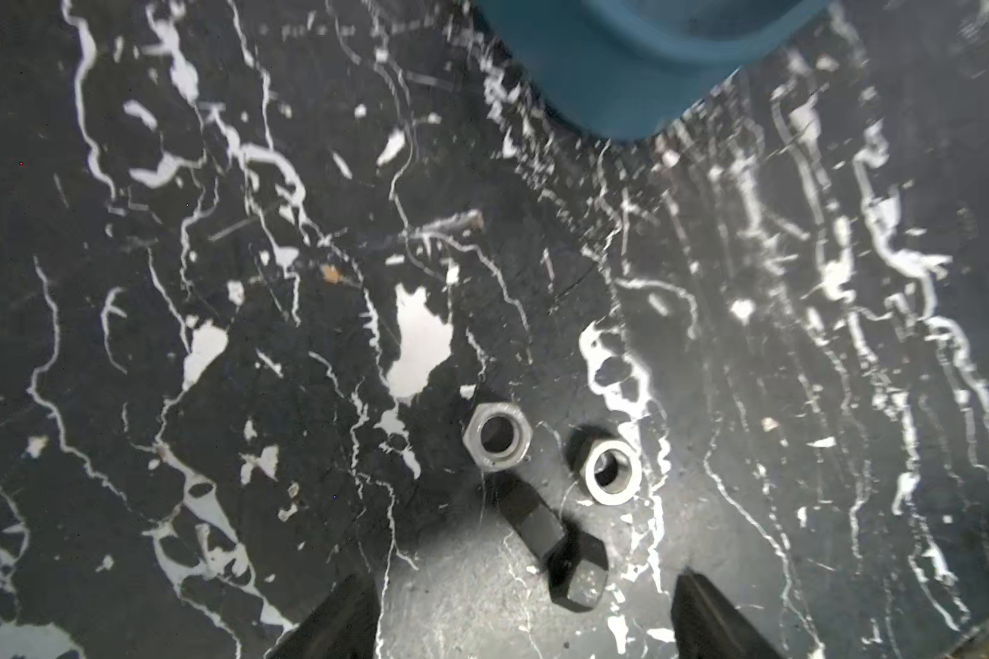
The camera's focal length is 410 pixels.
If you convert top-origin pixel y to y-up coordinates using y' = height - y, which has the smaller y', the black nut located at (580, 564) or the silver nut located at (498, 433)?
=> The black nut.
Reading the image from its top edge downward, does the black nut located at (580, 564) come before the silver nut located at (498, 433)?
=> No.
